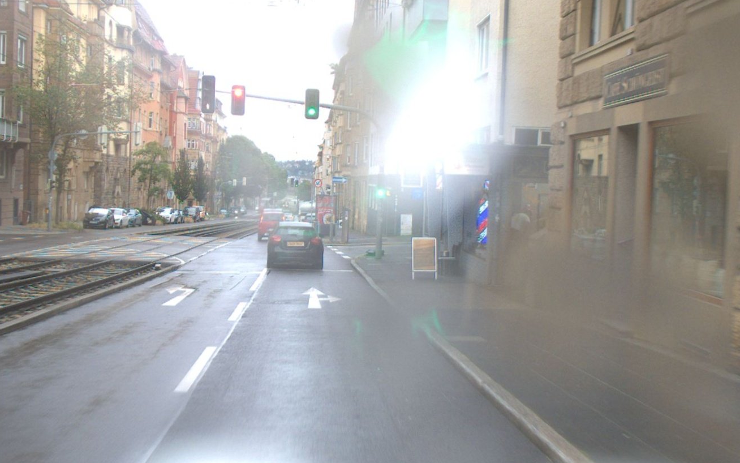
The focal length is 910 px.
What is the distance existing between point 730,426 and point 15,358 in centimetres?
746

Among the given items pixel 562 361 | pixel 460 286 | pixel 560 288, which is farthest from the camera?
pixel 460 286

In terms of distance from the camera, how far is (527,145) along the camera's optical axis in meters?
21.9

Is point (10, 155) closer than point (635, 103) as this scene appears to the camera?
No

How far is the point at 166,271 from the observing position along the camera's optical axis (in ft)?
83.0

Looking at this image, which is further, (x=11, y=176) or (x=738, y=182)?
(x=11, y=176)

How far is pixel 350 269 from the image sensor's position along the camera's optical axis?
28968 millimetres

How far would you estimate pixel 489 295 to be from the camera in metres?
19.7

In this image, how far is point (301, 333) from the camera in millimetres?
13082

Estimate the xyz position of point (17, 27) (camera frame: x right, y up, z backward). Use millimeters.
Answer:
(-21002, 11562, -53478)

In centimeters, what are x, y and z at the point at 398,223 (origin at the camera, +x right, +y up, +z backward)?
(151, 39, -4932)

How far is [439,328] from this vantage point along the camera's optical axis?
13040 mm

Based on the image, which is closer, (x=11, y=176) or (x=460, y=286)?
(x=460, y=286)

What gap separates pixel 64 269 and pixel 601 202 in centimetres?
1818

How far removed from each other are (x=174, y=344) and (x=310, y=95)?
22.1 m

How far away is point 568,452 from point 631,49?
825 centimetres

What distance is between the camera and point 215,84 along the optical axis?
32659 mm

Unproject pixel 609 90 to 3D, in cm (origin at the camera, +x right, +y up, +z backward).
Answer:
(356, 200, -1374)

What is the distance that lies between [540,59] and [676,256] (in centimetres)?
1106

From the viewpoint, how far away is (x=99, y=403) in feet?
25.3

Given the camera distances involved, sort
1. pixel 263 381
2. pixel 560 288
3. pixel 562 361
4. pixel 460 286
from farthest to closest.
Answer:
pixel 460 286 → pixel 560 288 → pixel 562 361 → pixel 263 381

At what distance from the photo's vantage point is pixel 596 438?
6376 mm

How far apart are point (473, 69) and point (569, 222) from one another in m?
10.4
